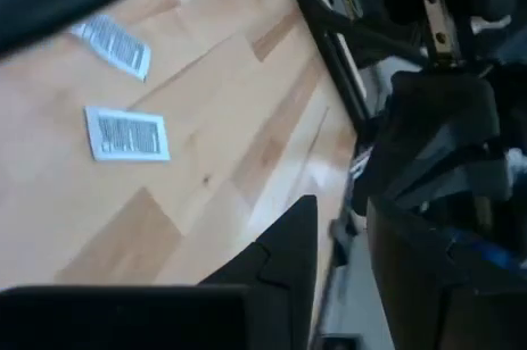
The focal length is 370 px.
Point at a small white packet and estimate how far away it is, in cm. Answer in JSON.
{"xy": [128, 134], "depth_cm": 23.3}
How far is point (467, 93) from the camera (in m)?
0.165
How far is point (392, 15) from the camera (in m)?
0.183
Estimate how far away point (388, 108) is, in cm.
19.8
